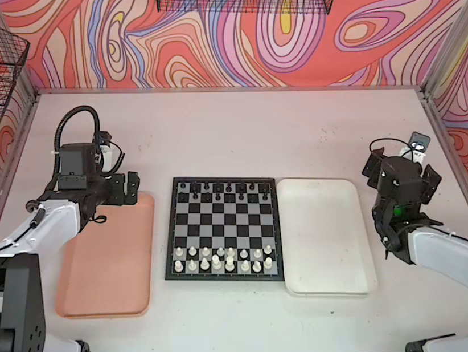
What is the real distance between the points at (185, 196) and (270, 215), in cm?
20.3
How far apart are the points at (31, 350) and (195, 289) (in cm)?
45.8
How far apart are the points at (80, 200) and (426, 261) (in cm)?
53.9
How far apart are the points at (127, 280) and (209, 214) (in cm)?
22.7
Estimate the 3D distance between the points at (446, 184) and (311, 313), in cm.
49.6
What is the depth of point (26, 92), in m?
1.234
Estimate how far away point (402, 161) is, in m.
0.724
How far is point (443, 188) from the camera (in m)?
1.037
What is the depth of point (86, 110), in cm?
75.2
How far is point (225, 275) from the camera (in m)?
0.868
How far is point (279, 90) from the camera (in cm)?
126.9
